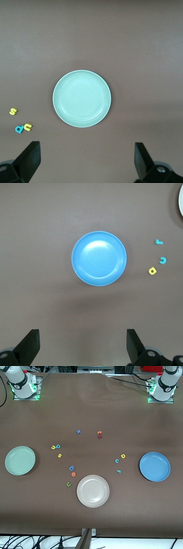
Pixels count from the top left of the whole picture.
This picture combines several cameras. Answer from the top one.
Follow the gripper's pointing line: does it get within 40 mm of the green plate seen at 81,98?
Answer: nope
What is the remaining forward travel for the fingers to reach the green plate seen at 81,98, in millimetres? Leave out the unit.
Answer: 403
